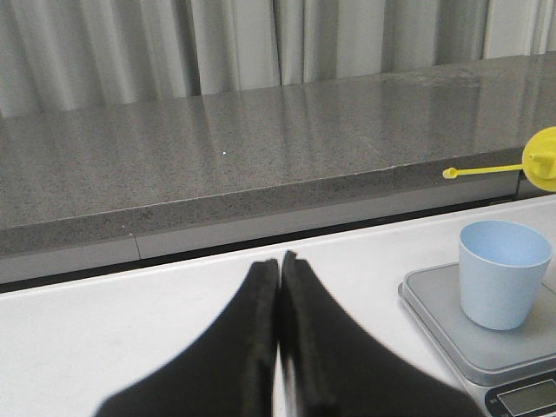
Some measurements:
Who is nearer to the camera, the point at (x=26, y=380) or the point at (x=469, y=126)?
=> the point at (x=26, y=380)
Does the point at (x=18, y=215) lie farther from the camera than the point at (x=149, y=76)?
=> no
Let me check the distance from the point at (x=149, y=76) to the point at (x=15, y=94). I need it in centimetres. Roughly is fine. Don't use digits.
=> thirty-two centimetres
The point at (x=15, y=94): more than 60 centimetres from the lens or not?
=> yes
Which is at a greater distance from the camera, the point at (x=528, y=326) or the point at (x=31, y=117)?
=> the point at (x=31, y=117)
